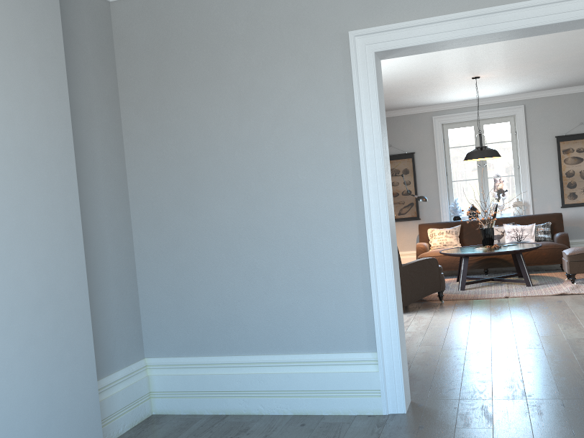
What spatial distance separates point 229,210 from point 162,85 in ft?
2.96

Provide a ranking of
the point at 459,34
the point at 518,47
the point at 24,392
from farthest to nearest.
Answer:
the point at 518,47
the point at 459,34
the point at 24,392

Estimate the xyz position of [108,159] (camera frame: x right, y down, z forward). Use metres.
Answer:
(-1.13, -0.37, 3.94)

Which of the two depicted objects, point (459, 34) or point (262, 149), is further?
point (262, 149)

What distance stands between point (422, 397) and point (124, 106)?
262 cm

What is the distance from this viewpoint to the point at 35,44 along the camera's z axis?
2961 millimetres

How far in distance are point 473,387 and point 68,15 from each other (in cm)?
331

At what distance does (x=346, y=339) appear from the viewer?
12.3 feet

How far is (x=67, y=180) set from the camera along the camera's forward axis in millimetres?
3092

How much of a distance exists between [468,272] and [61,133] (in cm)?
804

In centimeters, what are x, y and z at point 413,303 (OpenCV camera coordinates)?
(144, 99, 751)

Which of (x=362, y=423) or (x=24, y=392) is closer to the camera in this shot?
(x=24, y=392)

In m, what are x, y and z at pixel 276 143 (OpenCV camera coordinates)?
(-0.09, -0.45, 3.82)

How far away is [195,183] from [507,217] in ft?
22.9

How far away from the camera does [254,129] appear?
3855mm

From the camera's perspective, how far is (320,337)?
12.4 feet

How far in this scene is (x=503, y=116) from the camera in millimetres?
10257

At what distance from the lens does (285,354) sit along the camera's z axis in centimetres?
384

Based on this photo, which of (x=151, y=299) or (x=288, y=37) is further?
(x=151, y=299)

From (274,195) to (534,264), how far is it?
20.5 feet

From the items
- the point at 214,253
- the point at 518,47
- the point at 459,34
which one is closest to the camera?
the point at 459,34

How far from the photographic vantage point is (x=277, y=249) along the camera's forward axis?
3843mm

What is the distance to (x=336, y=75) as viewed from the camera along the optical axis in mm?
3695
